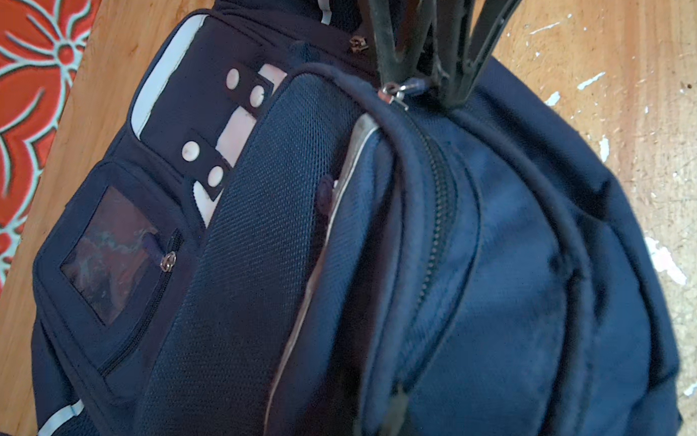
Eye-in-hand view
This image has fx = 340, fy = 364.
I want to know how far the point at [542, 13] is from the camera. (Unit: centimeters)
23.9
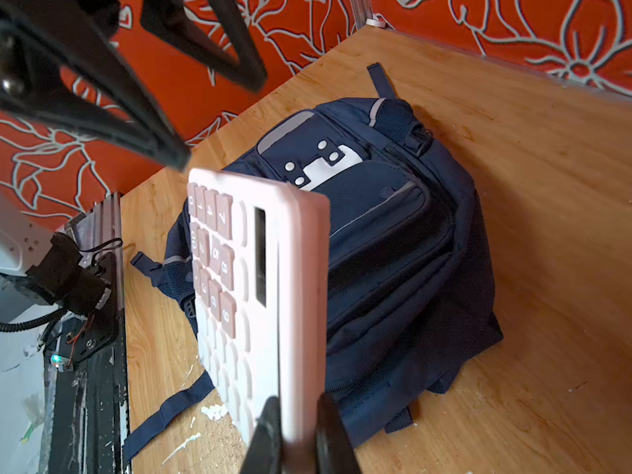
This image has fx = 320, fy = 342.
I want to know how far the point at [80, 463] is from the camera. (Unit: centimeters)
38.6
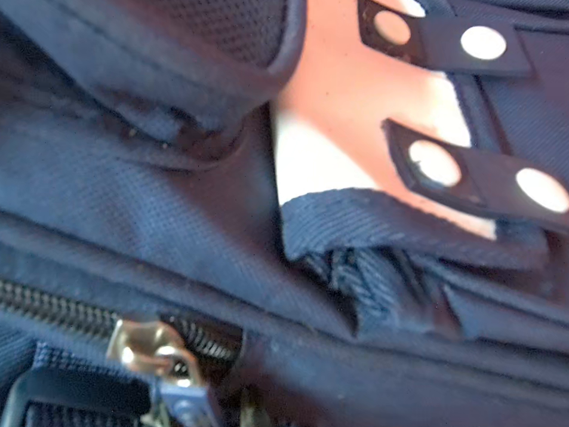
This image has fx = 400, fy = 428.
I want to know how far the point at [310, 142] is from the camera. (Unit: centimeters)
9.6
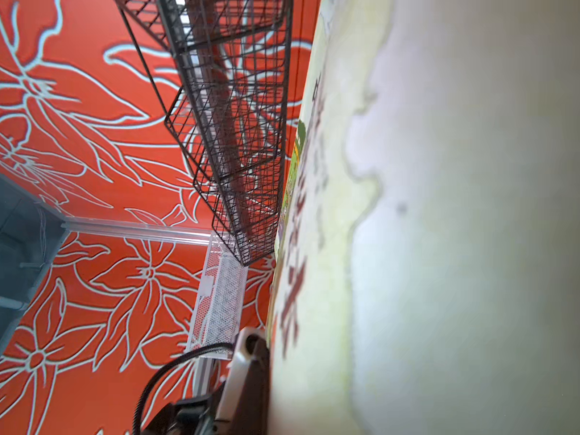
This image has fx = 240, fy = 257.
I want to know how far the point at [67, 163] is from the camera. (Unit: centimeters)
47.9
